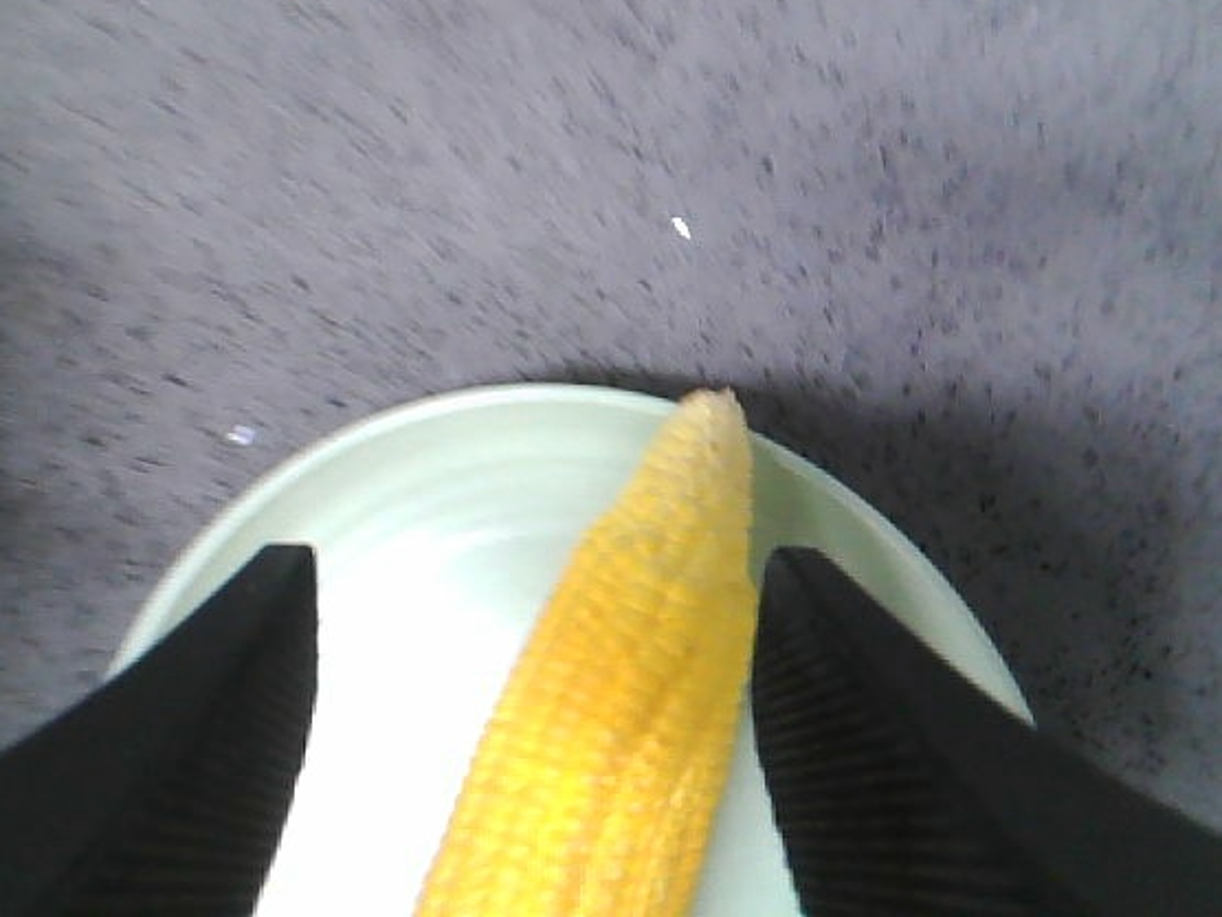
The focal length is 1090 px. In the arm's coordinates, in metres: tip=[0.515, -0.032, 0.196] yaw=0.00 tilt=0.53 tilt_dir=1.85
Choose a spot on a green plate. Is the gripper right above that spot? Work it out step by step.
Green plate: at (445, 511)
Spot straight below the gripper: (605, 578)
Gap right in the image ~ -0.040 m
Gap up in the image ~ 0.012 m
Image right, in the arm's axes = (cos(yaw), sin(yaw)) = (cos(0.00), sin(0.00)) = (1.000, 0.000)
Image up, in the arm's axes = (-sin(yaw), cos(yaw)) = (0.000, 1.000)
Move = gap right * image right + gap up * image up = -0.040 * (1.000, 0.000) + 0.012 * (0.000, 1.000) = (-0.040, 0.012) m
Goal = tip + move = (0.515, -0.032) + (-0.040, 0.012) = (0.475, -0.020) m
Length of the move = sqrt((-0.040)**2 + 0.012**2) = 0.042 m
Lined up (within 0.02 m)? 0.042 >= 0.02, so no
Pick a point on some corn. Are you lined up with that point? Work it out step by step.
Corn: at (596, 779)
Spot straight below the gripper: (605, 578)
Gap right in the image ~ -0.001 m
Gap up in the image ~ -0.036 m
Image right, in the arm's axes = (cos(yaw), sin(yaw)) = (cos(0.00), sin(0.00)) = (1.000, 0.000)
Image up, in the arm's axes = (-sin(yaw), cos(yaw)) = (0.000, 1.000)
Move = gap right * image right + gap up * image up = -0.001 * (1.000, 0.000) + (-0.036) * (0.000, 1.000) = (-0.001, -0.036) m
Goal = tip + move = (0.515, -0.032) + (-0.001, -0.036) = (0.514, -0.068) m
Length of the move = sqrt((-0.001)**2 + (-0.036)**2) = 0.036 m
Lined up (within 0.02 m)? 0.036 >= 0.02, so no
